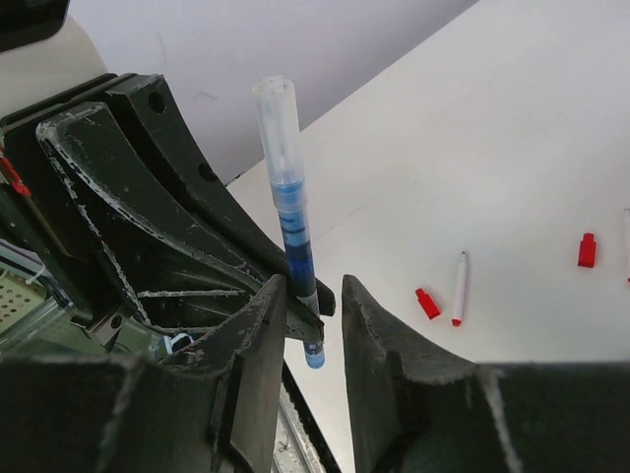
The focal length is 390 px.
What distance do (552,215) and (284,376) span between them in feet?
1.126

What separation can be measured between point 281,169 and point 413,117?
1.682 feet

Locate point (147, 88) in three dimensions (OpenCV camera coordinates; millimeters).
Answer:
(-63, -55, 140)

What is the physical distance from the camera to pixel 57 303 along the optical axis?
659mm

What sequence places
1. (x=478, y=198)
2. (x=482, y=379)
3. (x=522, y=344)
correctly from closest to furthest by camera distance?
(x=482, y=379), (x=522, y=344), (x=478, y=198)

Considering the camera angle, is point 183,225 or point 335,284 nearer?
point 183,225

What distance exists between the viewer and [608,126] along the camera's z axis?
1.444ft

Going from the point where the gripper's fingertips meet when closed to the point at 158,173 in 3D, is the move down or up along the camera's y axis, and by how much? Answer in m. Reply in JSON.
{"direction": "up", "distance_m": 0.041}

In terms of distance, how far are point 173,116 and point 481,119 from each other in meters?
0.479

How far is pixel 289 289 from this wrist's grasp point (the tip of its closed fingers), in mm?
12

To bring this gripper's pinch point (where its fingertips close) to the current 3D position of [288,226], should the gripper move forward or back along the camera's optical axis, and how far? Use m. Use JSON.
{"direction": "back", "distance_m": 0.020}

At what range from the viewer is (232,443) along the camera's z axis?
0.061 meters

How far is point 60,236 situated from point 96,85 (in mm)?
59

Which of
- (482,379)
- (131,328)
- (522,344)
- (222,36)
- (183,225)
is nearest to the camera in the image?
(482,379)

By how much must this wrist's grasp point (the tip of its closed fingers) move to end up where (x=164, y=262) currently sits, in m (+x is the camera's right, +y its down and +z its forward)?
(-0.064, -0.006, 0.016)

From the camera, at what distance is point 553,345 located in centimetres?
34.5

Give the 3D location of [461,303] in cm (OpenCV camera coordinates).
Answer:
(14.7, 6.8, 39.6)

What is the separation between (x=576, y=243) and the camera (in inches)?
15.14

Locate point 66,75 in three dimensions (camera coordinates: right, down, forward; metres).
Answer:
(-0.093, -0.059, 0.140)

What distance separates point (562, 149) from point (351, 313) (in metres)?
0.458

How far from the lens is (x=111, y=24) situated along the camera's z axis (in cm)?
51.9

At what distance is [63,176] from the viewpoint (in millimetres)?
128

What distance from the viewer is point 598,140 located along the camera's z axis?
43.7 cm

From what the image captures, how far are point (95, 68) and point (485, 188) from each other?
0.425 metres

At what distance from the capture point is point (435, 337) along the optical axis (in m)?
0.391

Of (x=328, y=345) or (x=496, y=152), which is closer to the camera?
(x=328, y=345)

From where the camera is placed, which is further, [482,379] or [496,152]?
[496,152]
